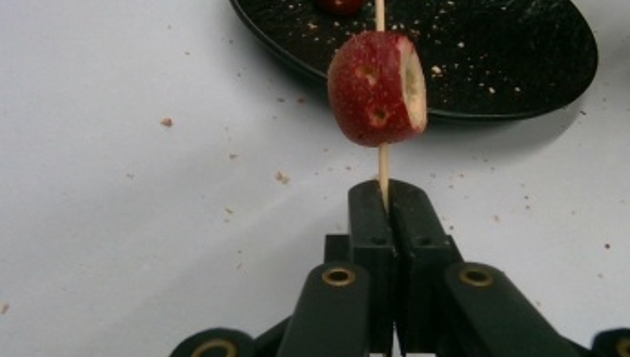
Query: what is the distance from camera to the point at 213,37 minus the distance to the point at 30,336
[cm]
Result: Depth-wise, the point at 213,37 exceeds the point at 30,336 by 9.4cm.
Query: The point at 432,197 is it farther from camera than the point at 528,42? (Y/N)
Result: N
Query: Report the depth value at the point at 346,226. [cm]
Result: The camera is separated from the point at 346,226 by 14.7cm.
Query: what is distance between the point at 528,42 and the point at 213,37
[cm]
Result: The segment joining the point at 528,42 and the point at 213,37 has a length of 17.6cm.
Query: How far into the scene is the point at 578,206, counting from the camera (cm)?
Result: The point at 578,206 lies at roughly 16.6cm from the camera.
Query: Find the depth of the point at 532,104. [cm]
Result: From the lens, the point at 532,104 is about 17.3cm away.
